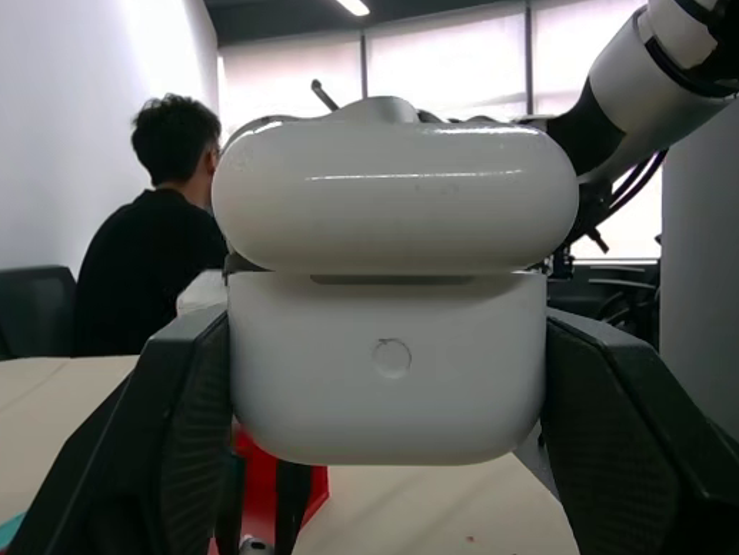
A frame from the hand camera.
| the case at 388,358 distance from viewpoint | 8.5 centimeters. |
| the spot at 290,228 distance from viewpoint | 7.7 centimeters. |
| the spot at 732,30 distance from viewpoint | 28.8 centimeters. |
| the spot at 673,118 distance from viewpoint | 32.9 centimeters. |
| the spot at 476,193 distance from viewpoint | 7.6 centimeters. |
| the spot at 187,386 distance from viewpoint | 7.1 centimeters. |
